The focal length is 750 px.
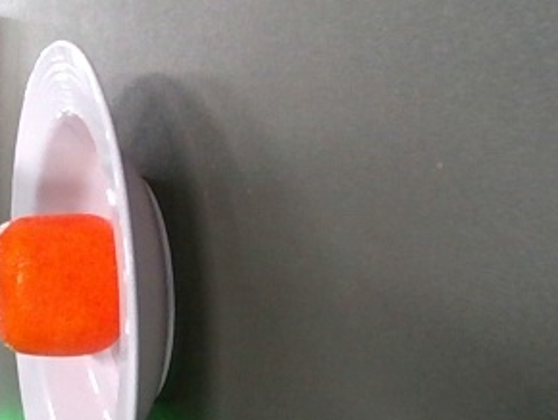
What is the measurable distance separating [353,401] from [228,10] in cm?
13.5

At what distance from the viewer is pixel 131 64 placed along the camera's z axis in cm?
33.9

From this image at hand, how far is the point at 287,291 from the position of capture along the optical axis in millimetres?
220

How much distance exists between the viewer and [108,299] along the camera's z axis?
12.46 inches

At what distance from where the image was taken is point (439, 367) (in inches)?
6.48

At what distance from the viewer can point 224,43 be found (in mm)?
255

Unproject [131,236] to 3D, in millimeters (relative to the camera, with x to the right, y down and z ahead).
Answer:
(-46, 8, 231)

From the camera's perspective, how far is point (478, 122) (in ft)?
0.504

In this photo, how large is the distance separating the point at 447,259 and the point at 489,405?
0.032 meters

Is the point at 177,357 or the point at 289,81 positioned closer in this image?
the point at 289,81

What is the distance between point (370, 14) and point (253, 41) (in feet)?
0.201

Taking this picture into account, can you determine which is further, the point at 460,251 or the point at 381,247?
the point at 381,247

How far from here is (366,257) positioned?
187mm

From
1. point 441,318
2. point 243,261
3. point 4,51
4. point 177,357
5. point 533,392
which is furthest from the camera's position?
point 4,51

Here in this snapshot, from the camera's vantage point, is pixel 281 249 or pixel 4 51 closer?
pixel 281 249

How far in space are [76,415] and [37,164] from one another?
12.7 centimetres

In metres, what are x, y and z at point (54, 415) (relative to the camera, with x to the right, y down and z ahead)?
(-0.114, 0.104, 0.374)

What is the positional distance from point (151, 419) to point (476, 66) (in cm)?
23.2

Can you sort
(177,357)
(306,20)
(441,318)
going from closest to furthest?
1. (441,318)
2. (306,20)
3. (177,357)

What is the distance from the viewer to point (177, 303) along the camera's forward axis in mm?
294

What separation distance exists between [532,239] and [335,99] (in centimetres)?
7.3

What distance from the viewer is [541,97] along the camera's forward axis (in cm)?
14.0

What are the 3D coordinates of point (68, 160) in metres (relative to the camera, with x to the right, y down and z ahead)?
(-0.104, -0.024, 0.363)
